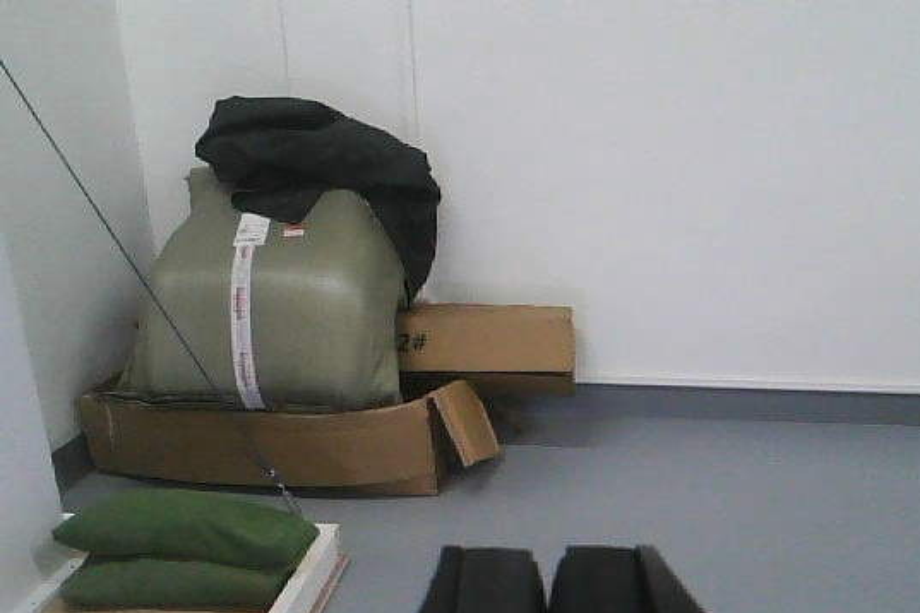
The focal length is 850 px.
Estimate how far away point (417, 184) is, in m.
2.087
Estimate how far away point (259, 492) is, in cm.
204.3
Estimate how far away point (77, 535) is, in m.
1.581
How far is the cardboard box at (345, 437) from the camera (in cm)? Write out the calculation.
Actual span ≈ 96.8 cm
Edge pixels: (88, 437), (494, 437)
Apparent span = 494 - 88 = 406 px
Distance = focal length × actual span / apparent span = 850 × 96.8 / 406 = 202.7 cm
